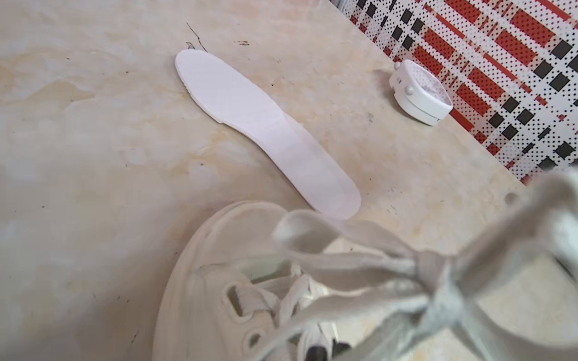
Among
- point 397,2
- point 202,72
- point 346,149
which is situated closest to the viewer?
point 202,72

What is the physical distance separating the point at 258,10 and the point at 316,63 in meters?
0.130

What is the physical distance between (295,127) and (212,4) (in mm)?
245

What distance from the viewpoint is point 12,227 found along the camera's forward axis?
20.8 cm

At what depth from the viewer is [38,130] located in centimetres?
25.4

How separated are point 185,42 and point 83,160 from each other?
0.197 m

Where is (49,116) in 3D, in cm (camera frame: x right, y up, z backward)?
(-17.9, 4.6, -26.4)

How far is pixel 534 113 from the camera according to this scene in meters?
0.484

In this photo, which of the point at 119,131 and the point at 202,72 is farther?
the point at 202,72

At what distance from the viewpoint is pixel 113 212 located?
232 millimetres

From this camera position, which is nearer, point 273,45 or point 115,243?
point 115,243

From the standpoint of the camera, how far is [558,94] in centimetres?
45.3

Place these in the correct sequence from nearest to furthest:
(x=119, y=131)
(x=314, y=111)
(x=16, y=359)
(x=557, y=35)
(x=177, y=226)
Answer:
(x=16, y=359) < (x=177, y=226) < (x=119, y=131) < (x=314, y=111) < (x=557, y=35)

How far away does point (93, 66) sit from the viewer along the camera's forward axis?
313 millimetres

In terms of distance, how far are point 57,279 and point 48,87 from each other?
0.525 feet

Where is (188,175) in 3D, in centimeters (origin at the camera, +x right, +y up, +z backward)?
(-8.0, 0.4, -27.1)

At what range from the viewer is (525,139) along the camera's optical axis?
0.505m

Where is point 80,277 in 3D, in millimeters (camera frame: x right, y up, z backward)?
(-120, -53, -202)

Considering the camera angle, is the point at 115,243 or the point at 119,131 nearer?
the point at 115,243

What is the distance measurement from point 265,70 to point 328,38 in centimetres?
18.6

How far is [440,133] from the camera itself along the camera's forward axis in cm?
47.5

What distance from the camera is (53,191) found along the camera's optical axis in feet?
0.750

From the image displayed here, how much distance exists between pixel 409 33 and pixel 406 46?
2.3cm
